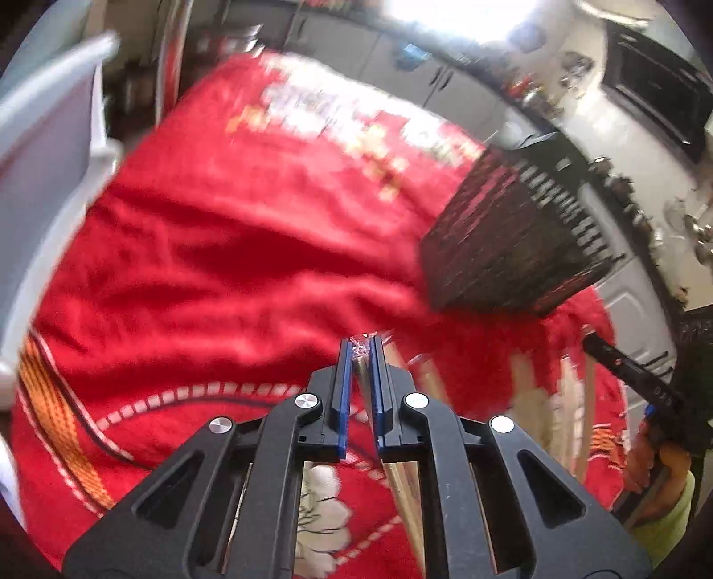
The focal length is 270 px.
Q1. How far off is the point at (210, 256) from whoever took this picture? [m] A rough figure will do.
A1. roughly 0.15 meters

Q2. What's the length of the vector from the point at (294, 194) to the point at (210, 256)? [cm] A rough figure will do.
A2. roughly 9 centimeters

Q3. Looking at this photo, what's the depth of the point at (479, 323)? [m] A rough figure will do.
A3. roughly 0.22 meters

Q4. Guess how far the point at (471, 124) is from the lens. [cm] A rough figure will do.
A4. roughly 139 centimeters

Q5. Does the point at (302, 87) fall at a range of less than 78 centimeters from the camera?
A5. yes

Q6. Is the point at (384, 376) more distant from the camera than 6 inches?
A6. no

